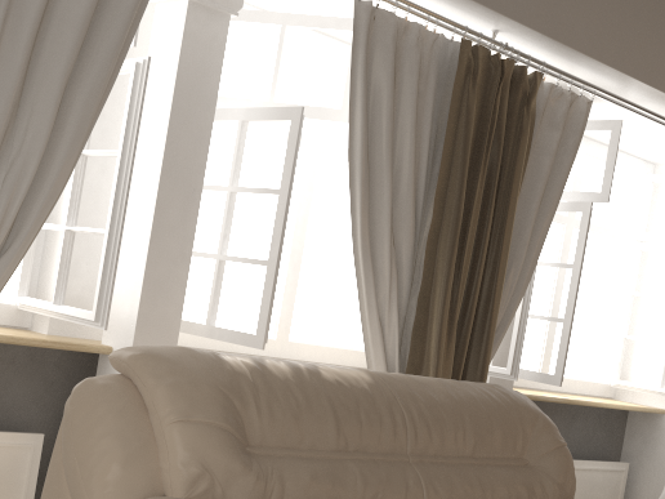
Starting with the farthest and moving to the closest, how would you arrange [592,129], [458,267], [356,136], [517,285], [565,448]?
[592,129]
[517,285]
[458,267]
[356,136]
[565,448]

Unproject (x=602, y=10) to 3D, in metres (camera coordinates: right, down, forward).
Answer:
(1.14, -1.01, 5.01)

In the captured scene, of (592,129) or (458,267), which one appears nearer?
(458,267)

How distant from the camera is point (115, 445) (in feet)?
9.31

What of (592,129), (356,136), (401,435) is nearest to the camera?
(401,435)

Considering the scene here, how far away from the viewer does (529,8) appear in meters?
4.65

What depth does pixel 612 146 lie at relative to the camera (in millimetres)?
5781

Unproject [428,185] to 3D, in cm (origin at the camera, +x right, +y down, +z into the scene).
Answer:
(38, -25, 459)

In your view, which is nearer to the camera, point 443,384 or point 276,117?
point 443,384

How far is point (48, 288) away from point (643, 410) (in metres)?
3.96

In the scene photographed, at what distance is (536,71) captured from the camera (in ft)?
16.1

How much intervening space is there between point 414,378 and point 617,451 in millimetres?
3790

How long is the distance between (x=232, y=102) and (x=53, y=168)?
1423mm

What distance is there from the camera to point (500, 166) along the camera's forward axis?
4.83 meters

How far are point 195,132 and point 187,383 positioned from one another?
1495mm

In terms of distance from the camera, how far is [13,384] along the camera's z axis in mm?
4158

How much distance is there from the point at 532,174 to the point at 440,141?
25.2 inches

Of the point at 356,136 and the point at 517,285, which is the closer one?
the point at 356,136

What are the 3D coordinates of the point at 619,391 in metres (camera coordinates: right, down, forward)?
(1.80, 0.90, 7.25)

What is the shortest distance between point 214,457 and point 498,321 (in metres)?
2.36

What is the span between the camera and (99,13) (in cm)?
353

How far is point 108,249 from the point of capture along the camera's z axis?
12.3 ft

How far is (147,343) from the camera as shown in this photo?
4126mm
